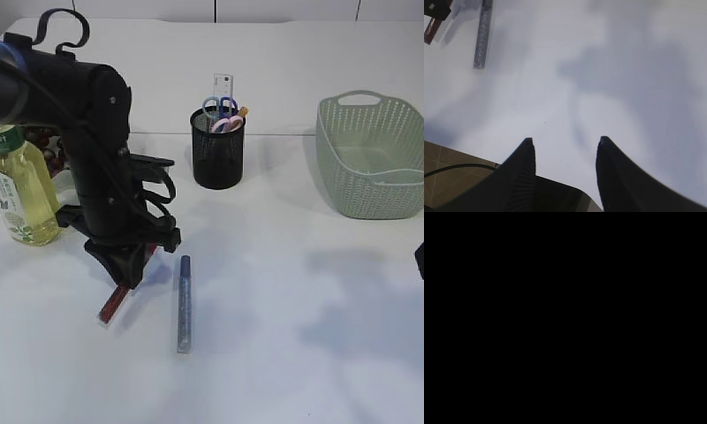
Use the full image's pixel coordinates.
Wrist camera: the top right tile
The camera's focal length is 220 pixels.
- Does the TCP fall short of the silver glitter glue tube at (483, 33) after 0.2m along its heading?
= yes
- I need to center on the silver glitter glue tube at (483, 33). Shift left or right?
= left
